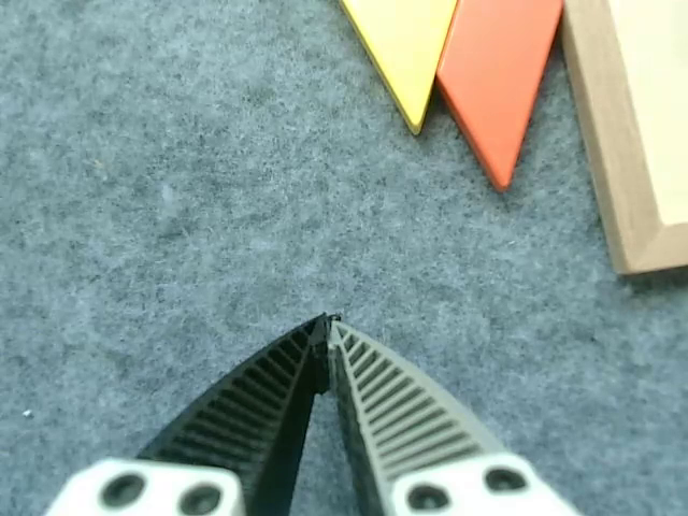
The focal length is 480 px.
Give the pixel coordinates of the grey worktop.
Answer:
(162, 194)

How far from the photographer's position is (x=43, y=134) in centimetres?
14.9

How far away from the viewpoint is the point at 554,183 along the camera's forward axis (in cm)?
12.7

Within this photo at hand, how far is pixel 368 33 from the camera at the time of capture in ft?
0.417

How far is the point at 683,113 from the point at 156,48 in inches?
5.62

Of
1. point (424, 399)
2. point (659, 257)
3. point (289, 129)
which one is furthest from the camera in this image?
point (289, 129)

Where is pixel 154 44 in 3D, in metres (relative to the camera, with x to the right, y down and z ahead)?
(-0.056, -0.063, 0.145)

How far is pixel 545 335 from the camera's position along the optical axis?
126 mm

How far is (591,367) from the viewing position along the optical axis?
4.88 inches

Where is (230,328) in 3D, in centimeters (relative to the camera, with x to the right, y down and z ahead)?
(-3.2, 2.0, 13.8)

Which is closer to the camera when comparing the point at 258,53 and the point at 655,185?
the point at 655,185

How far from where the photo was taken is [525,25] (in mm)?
120

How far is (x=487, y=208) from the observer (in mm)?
130

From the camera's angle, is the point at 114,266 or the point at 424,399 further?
the point at 114,266

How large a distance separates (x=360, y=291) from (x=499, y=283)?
3.7 cm

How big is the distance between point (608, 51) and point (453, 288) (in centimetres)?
7.0

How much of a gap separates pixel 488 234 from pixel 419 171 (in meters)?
0.025

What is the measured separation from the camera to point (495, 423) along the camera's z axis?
4.98 inches
